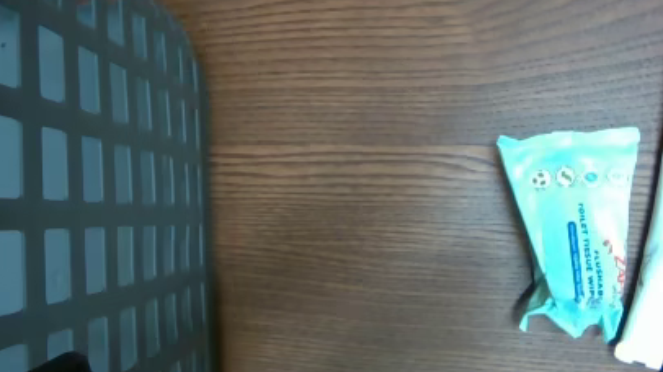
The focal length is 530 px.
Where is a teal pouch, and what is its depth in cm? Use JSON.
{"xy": [567, 168], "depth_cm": 31.5}
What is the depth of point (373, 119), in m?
0.363
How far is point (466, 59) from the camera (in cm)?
35.5
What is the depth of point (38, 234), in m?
0.178
